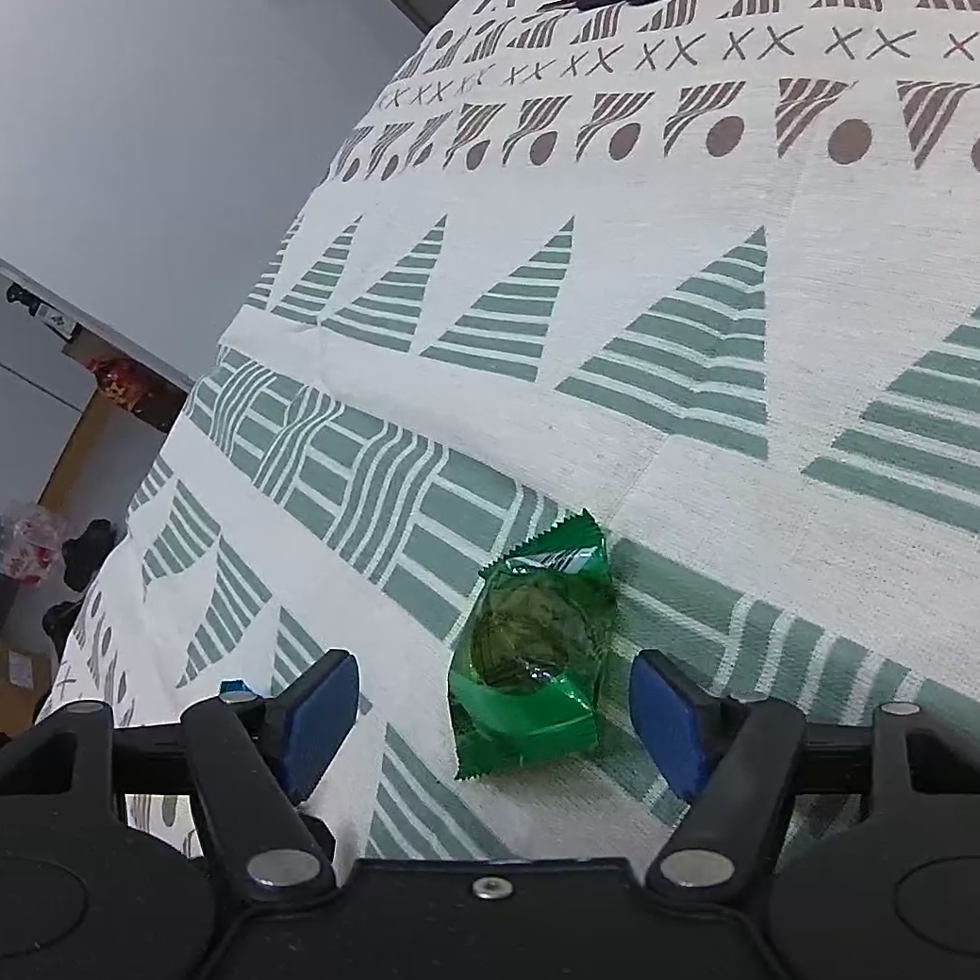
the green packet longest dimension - 2.1 in
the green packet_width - 1.3 in
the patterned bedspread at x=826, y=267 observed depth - 6.3 in
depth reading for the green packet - 5.7 in
